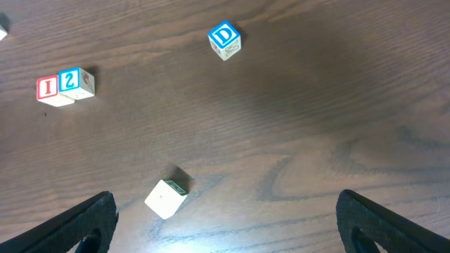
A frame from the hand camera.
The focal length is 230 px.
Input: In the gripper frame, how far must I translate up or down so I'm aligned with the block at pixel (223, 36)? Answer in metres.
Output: You'd move 0.055 m up.
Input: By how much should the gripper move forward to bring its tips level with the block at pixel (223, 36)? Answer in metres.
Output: 0.224 m in the pointing direction.
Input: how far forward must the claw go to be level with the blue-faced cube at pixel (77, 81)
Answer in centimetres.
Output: Looks like 20.9 cm.
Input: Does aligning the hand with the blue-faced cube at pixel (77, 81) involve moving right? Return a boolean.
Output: false
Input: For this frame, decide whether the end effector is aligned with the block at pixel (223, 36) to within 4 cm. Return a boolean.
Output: false
